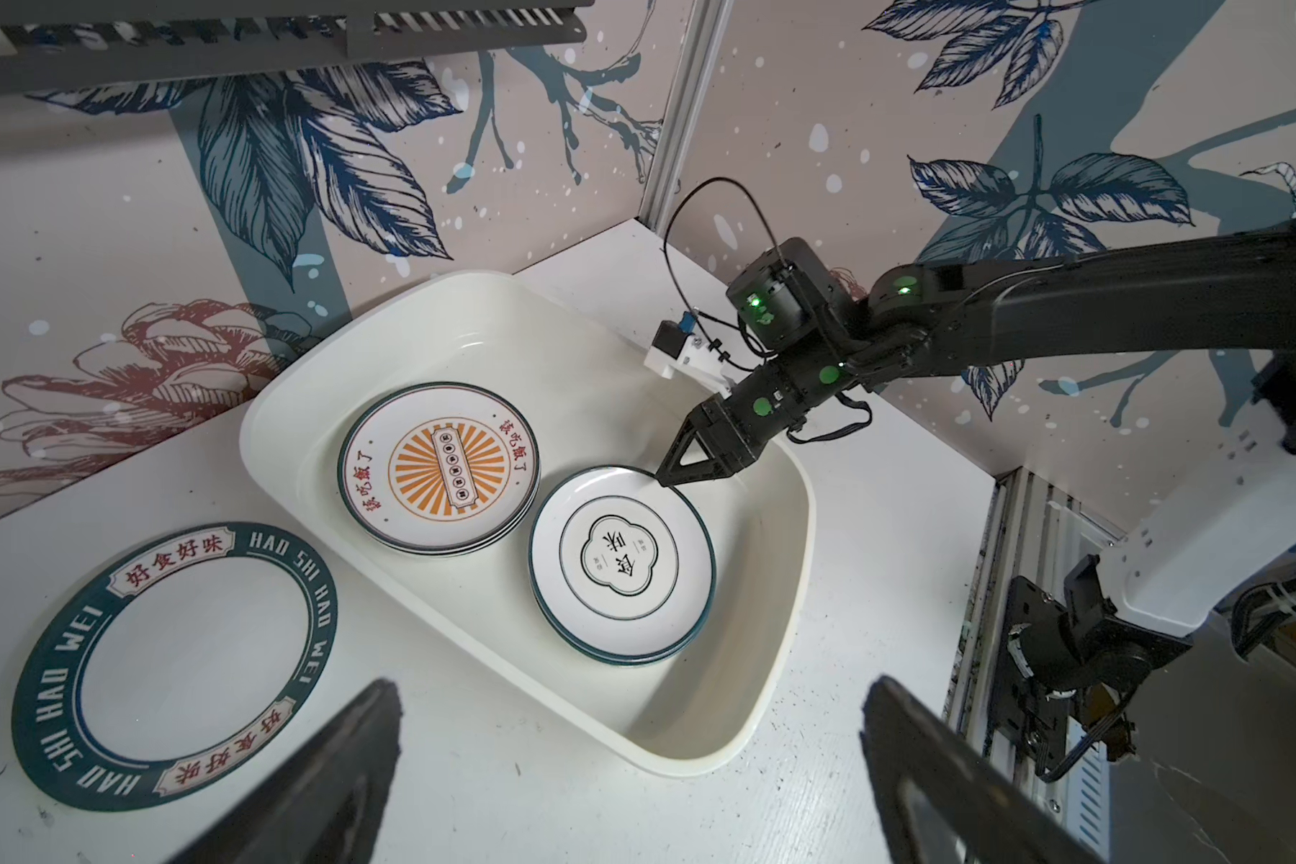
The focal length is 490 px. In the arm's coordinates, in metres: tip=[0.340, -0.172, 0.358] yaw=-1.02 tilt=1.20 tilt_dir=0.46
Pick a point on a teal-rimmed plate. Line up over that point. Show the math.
Teal-rimmed plate: at (174, 667)
Where the gripper would land: (517, 832)
Error right in the picture ≈ -0.256 m
Error up in the picture ≈ 0.087 m
Picture right, in the arm's axes = (cos(yaw), sin(yaw)) = (cos(-1.02), sin(-1.02)) = (0.523, -0.852)
Picture up, in the arm's axes = (-sin(yaw), cos(yaw)) = (0.852, 0.523)
Move = error right · picture right + error up · picture up = -0.256 · (0.523, -0.852) + 0.087 · (0.852, 0.523) = (-0.060, 0.264) m
New position = tip + move = (0.340, -0.172) + (-0.060, 0.264) = (0.280, 0.092) m
Length of the move = √((-0.060)² + 0.264²) = 0.271 m
Lined up before the move (within 0.02 m)? 0.271 ≥ 0.02, so no
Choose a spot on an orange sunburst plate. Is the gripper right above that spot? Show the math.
Orange sunburst plate: at (432, 474)
Where the gripper would land: (517, 832)
Error right in the picture ≈ -0.118 m
Error up in the picture ≈ 0.255 m
Picture right, in the arm's axes = (cos(yaw), sin(yaw)) = (cos(-1.02), sin(-1.02)) = (0.523, -0.852)
Picture up, in the arm's axes = (-sin(yaw), cos(yaw)) = (0.852, 0.523)
Move = error right · picture right + error up · picture up = -0.118 · (0.523, -0.852) + 0.255 · (0.852, 0.523) = (0.156, 0.234) m
New position = tip + move = (0.340, -0.172) + (0.156, 0.234) = (0.496, 0.062) m
Length of the move = √(0.156² + 0.234²) = 0.281 m
Lined up (within 0.02 m)? 0.281 ≥ 0.02, so no
